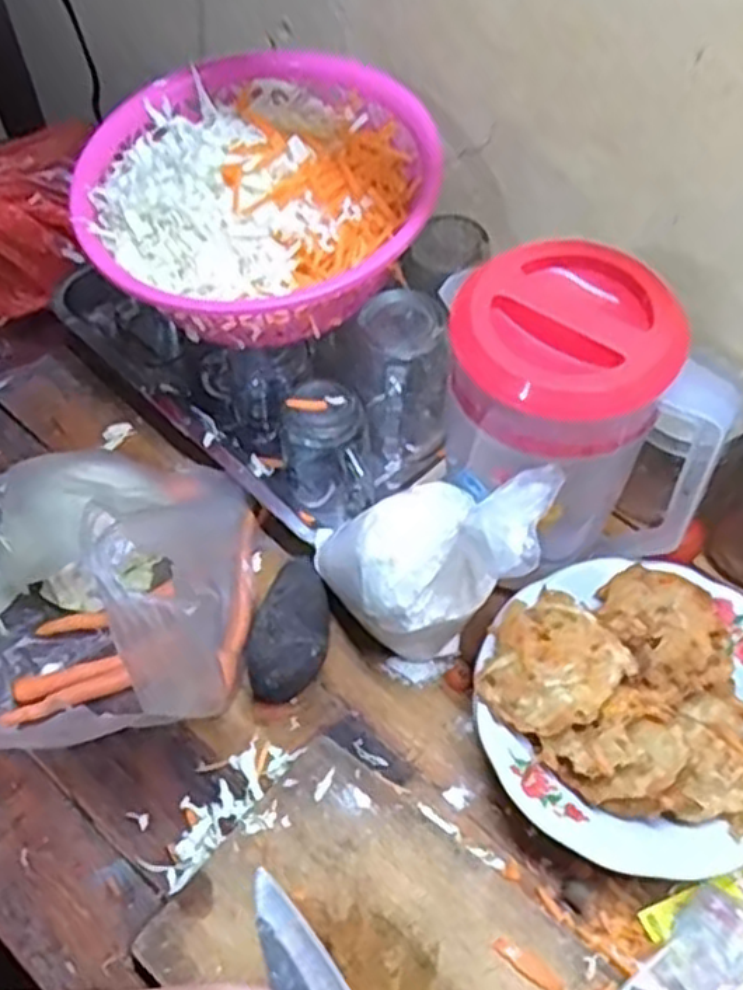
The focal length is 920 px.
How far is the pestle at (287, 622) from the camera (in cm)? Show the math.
Opposite edges: (309, 559), (269, 705)
True size ≈ 10.6 cm
Apparent size = √((309 − 269)² + (705 − 559)²) = 151 px
Distance from the camera = focal length × true size ÷ apparent size = 920 × 10.6 ÷ 151 = 64.6 cm
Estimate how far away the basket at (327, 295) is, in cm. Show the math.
Opposite edges: (70, 192), (440, 192)
True size ≈ 27.7 cm
Apparent size = 440 − 70 = 370 px
Distance from the camera = focal length × true size ÷ apparent size = 920 × 27.7 ÷ 370 = 68.9 cm
